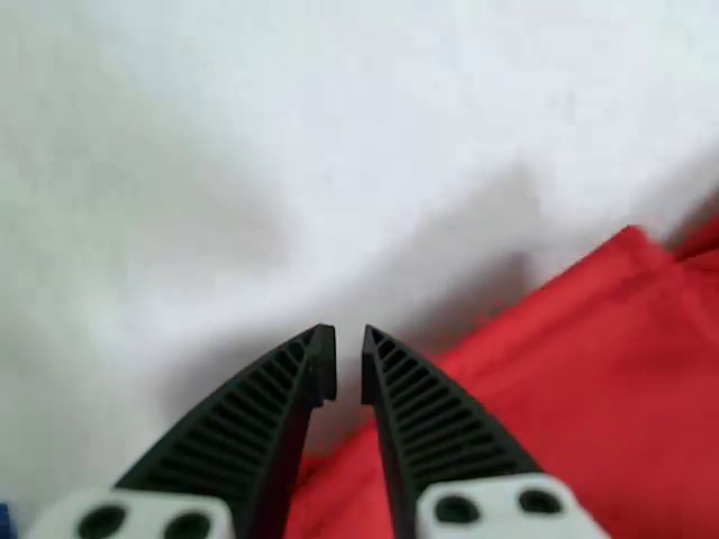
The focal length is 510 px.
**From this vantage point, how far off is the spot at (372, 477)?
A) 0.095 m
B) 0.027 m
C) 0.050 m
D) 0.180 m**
D)

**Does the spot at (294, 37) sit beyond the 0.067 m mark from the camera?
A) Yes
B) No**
A)

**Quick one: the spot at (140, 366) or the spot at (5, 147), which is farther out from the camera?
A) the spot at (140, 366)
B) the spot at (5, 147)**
A)

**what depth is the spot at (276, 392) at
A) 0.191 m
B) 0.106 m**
B)

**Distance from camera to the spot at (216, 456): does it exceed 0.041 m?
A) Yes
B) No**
A)

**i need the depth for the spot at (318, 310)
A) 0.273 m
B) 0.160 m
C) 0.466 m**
B)

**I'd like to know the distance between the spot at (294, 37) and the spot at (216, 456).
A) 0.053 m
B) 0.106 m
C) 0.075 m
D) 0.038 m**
B)

